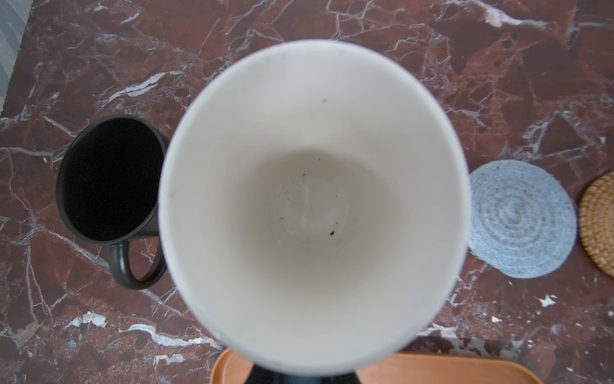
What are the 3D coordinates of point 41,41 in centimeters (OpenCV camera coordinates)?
(-39.6, -22.0, 33.4)

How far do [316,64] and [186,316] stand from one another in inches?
10.89

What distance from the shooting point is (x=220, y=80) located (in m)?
0.062

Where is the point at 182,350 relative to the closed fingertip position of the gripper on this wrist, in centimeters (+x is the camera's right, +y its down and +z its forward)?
(-12.7, 11.2, 14.4)

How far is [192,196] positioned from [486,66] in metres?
0.333

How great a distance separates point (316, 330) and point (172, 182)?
0.190ft

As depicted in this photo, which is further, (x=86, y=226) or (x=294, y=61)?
(x=86, y=226)

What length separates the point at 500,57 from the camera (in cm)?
24.5

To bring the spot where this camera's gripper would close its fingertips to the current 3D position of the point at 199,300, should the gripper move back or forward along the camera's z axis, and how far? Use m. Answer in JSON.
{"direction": "back", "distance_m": 0.038}

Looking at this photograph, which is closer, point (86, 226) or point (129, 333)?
point (86, 226)

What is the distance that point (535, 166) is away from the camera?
8.59 inches

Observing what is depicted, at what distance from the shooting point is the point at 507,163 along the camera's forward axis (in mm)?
222

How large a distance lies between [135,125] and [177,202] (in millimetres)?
148

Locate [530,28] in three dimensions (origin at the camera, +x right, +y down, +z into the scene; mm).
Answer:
(263, -176, 246)

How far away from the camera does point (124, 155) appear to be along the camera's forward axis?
19.1cm

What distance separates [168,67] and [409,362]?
433 mm

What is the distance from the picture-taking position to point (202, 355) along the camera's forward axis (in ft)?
0.771

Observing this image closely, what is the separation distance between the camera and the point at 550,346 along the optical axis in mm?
200

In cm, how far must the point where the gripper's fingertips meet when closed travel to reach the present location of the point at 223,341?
4.6

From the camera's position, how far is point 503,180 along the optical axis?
0.721 ft

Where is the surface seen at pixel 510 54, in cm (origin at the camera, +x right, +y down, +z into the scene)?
(23.9, -14.7, 24.5)

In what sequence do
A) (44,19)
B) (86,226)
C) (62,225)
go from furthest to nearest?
(44,19)
(62,225)
(86,226)

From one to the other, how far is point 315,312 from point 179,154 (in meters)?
0.063

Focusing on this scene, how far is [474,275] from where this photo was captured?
216 mm

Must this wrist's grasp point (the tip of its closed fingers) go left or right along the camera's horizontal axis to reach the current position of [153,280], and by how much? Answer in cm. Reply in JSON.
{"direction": "left", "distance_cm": 12.4}

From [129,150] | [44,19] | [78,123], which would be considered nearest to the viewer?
[129,150]
